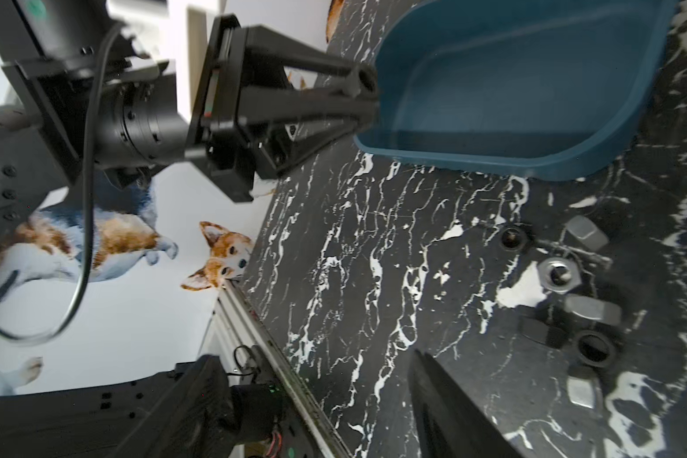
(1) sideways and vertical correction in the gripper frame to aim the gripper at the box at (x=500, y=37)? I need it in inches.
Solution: Right: 7.5 in, up: 3.6 in
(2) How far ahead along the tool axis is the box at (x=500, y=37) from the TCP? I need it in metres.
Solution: Approximately 0.288 m
